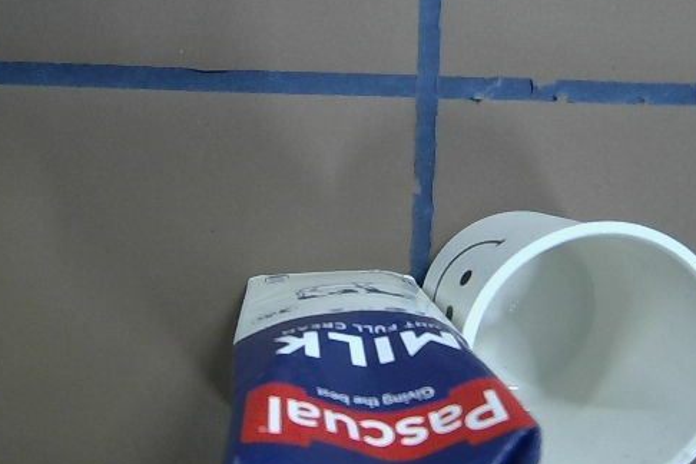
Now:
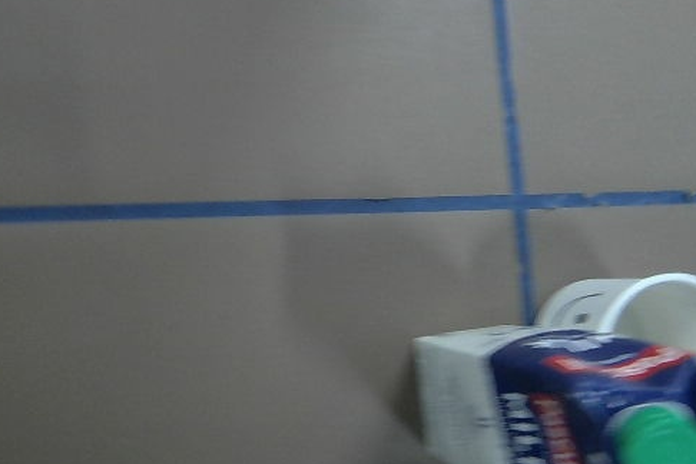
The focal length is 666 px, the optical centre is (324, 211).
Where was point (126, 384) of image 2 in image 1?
out of view
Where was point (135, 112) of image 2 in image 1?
out of view
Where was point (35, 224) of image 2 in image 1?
out of view
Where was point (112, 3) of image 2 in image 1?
out of view
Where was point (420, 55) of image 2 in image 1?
out of view
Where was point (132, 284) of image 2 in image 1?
out of view
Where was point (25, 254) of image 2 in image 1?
out of view
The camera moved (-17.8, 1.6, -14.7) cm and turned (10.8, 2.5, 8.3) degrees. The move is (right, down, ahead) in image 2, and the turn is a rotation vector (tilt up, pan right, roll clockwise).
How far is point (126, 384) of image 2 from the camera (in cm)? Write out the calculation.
Match in image 1: out of view, so can't triangulate
Depth by eye ≈ 39.7 cm
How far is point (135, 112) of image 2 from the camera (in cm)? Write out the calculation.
Match in image 1: out of view, so can't triangulate
Depth by eye ≈ 41.6 cm
